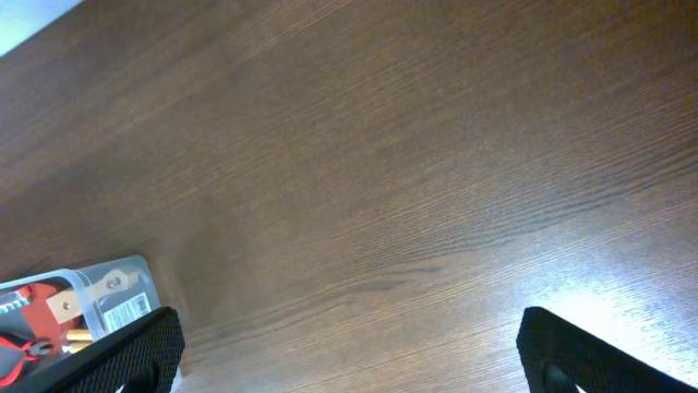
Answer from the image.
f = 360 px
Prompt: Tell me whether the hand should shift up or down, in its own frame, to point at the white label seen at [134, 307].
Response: Down

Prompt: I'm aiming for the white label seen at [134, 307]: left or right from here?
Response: Left

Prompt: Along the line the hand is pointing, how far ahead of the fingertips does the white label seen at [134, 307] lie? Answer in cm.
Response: 21.2 centimetres

